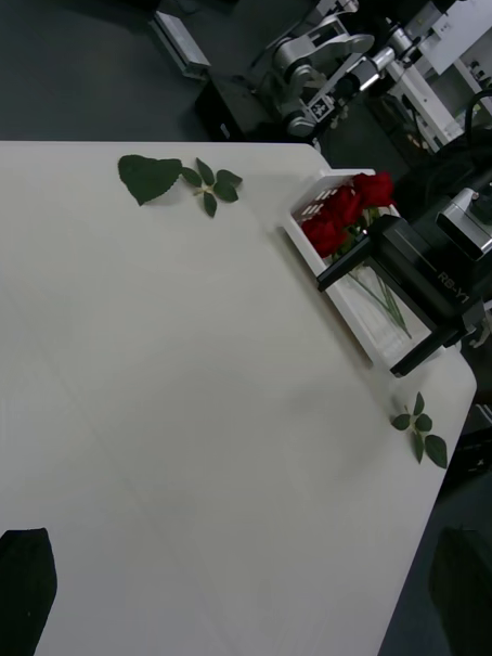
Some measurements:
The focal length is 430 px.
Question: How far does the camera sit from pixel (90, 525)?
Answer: About 35.6 cm.

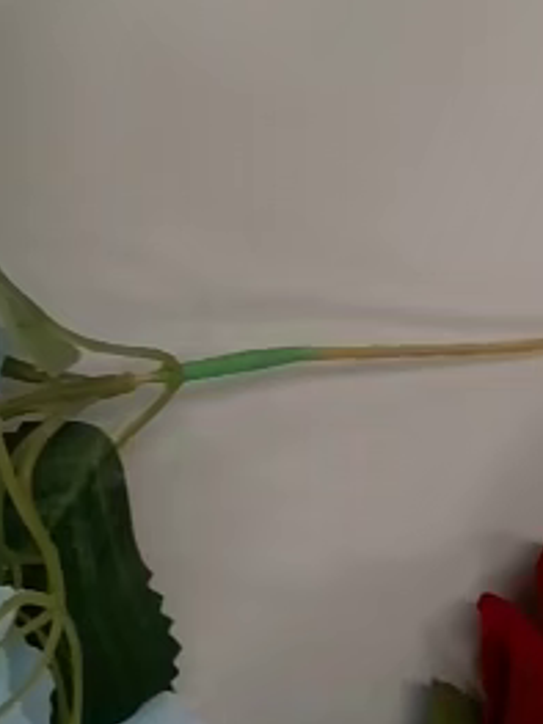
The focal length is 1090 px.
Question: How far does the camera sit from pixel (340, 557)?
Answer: About 25.8 cm.

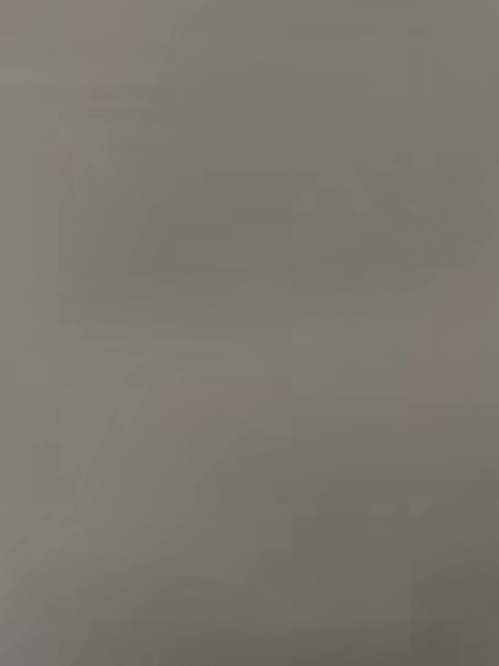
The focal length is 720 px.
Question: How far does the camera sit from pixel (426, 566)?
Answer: About 20.4 cm.

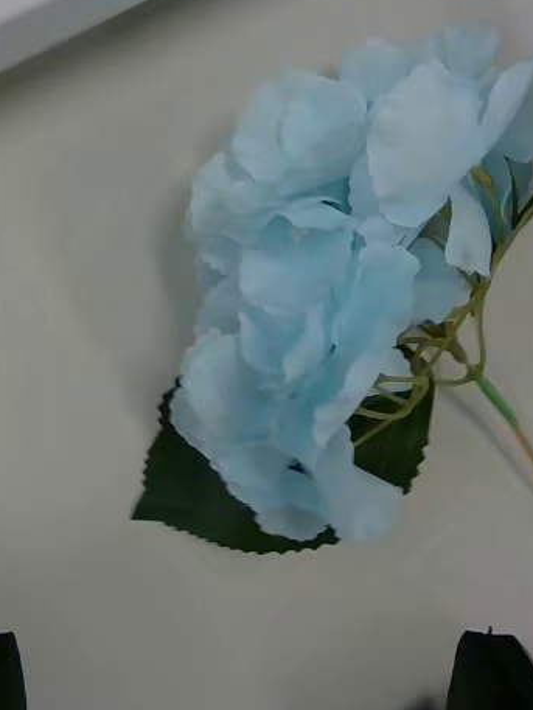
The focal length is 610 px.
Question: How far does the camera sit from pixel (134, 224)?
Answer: About 20.5 cm.

